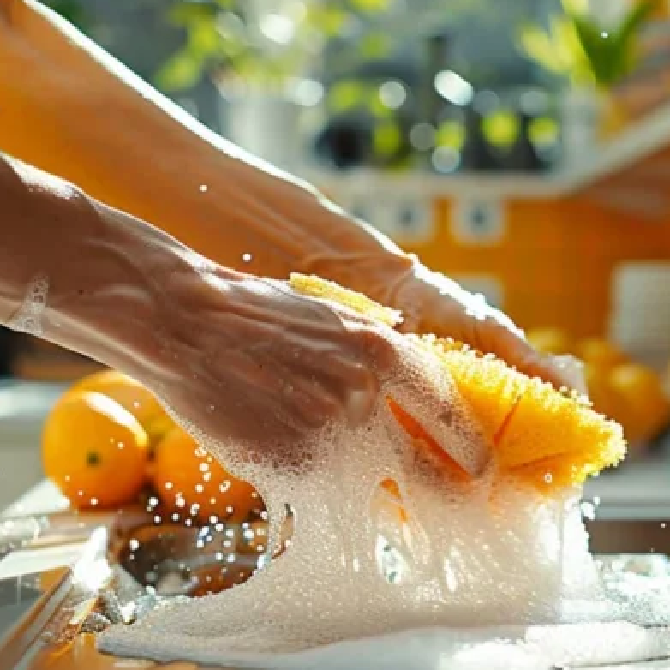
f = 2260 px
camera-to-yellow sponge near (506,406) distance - 114.9 centimeters
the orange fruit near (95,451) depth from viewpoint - 142.7 centimeters
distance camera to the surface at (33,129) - 135.0 centimeters
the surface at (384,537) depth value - 115.5 centimeters
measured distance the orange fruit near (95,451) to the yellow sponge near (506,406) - 37.7 centimeters
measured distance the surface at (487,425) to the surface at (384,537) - 7.8 centimeters
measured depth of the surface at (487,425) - 114.7 centimeters
